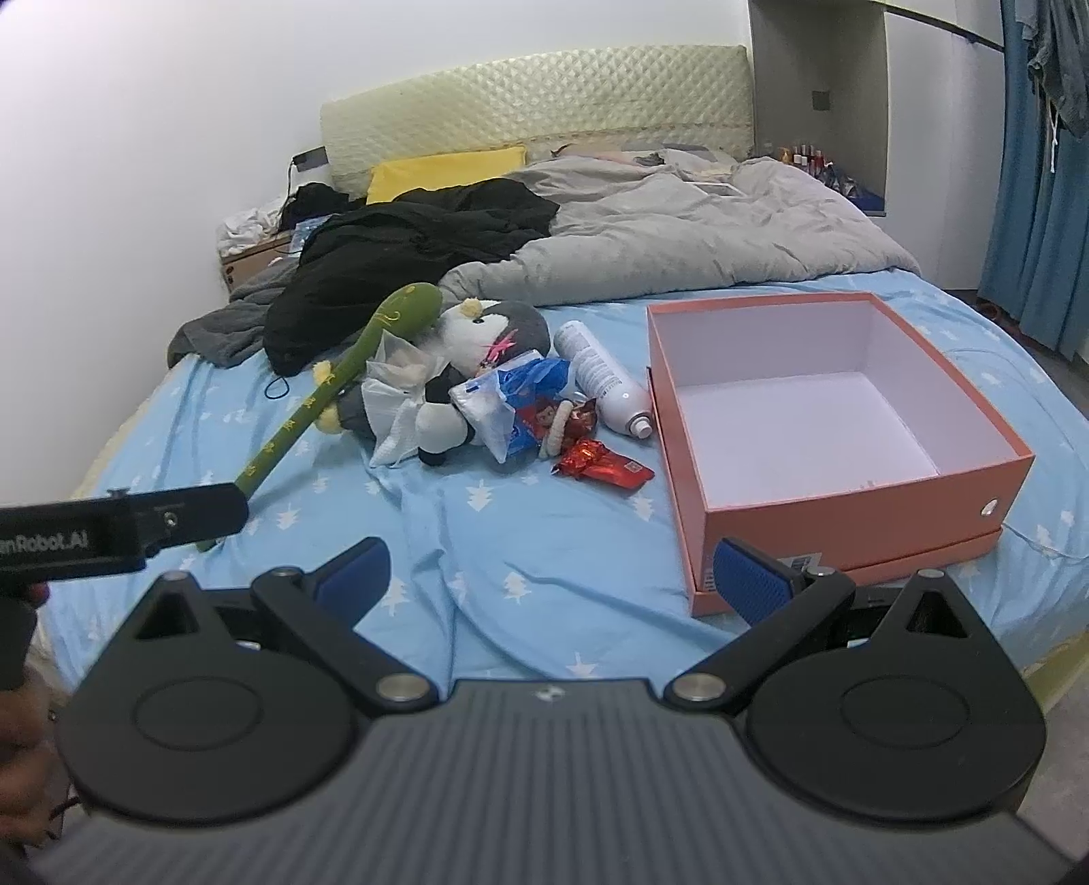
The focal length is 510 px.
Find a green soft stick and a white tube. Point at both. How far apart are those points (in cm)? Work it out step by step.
Green soft stick: at (414, 308), depth ~ 59.7 cm
White tube: at (603, 379), depth ~ 58.8 cm
Offset across the image ~ 24.7 cm
Depth offset = 59.7 - 58.8 = 0.9 cm
Straight-line distance = sqrt(offset across the image**2 + depth offset**2) = sqrt(24.7**2 + 0.9**2) = 24.7 cm
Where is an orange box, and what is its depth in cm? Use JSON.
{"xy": [818, 431], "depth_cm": 52.6}
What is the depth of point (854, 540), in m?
0.314
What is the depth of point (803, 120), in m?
1.743
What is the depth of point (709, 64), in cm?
162.1
